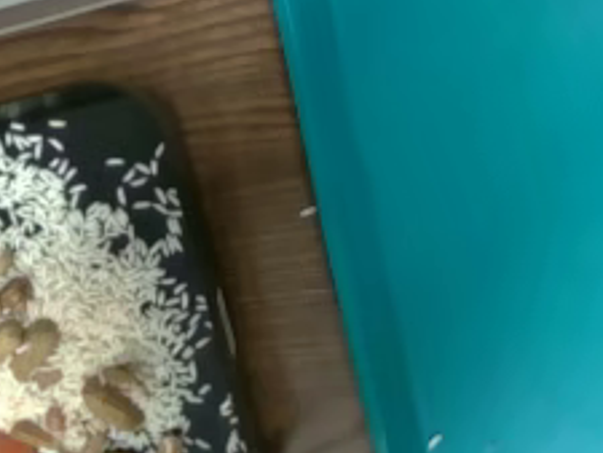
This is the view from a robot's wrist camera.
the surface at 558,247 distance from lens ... 11.6 inches
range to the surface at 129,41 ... 11.7 inches
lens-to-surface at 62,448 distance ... 12.9 inches
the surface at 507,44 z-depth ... 11.0 inches
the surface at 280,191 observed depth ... 12.0 inches
